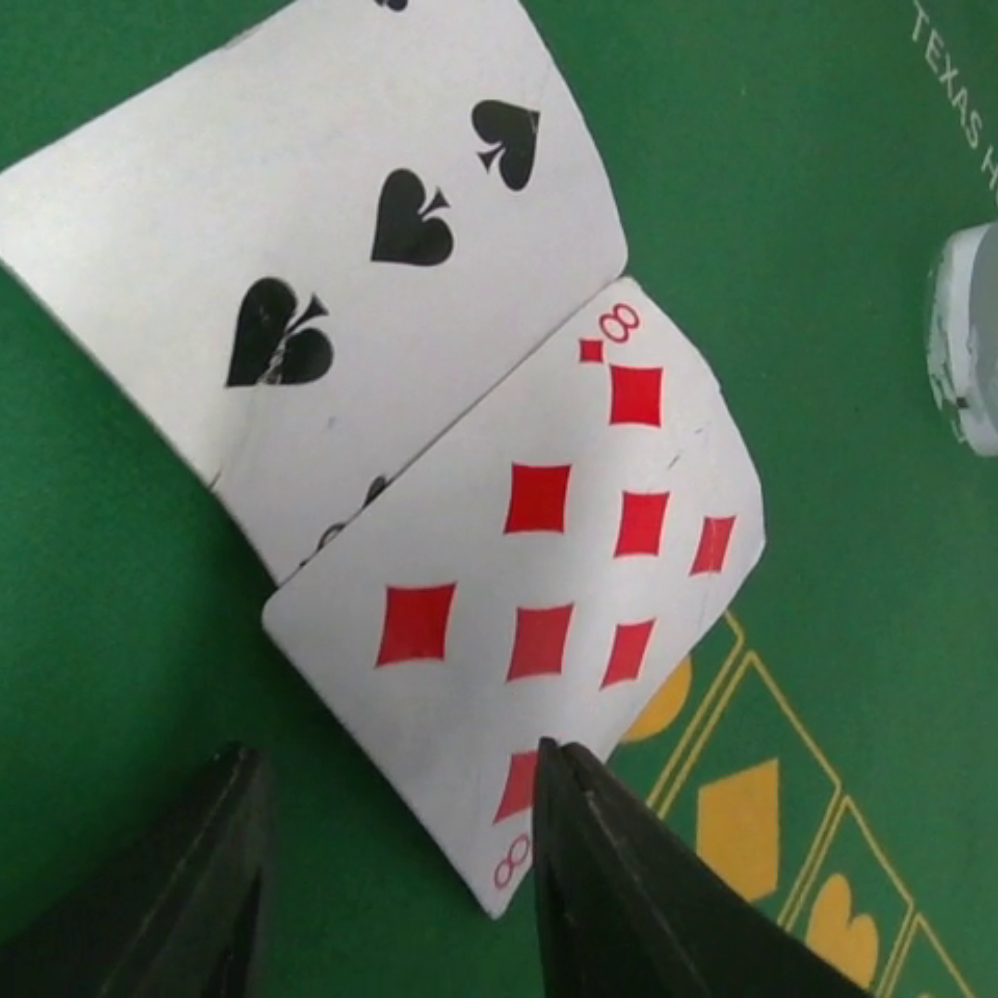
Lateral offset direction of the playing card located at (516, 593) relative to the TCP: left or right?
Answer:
right
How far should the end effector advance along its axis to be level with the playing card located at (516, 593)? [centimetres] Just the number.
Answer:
2.7
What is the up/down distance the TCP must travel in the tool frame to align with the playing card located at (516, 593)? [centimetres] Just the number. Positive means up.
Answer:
+1.1
